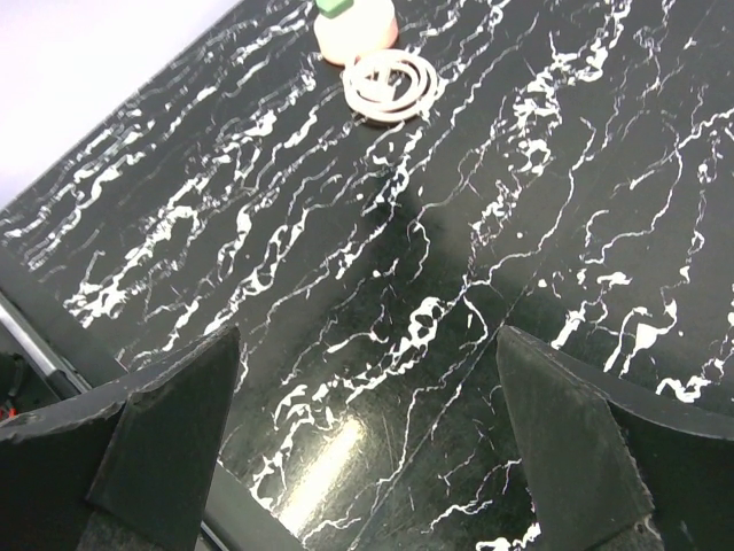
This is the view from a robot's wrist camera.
the depth at the spot at pixel x=350, y=533? Round it.
=> Approx. 30 cm.
Which is nearer to us in this shot, the spot at pixel x=496, y=494 or the spot at pixel x=142, y=24?
=> The spot at pixel x=496, y=494.
The spot at pixel x=455, y=256 and the spot at pixel x=440, y=147: which of them is farther from the lens?
=> The spot at pixel x=440, y=147.
quick check: the spot at pixel x=267, y=289 or the spot at pixel x=421, y=429 closer to cam?
=> The spot at pixel x=421, y=429.
Measure how far the spot at pixel x=421, y=429 and the spot at pixel x=267, y=289 are from each other. Round it.
=> Approx. 19 cm.
The spot at pixel x=496, y=494 is how far from the spot at pixel x=350, y=533? Round it.
=> Approx. 10 cm.
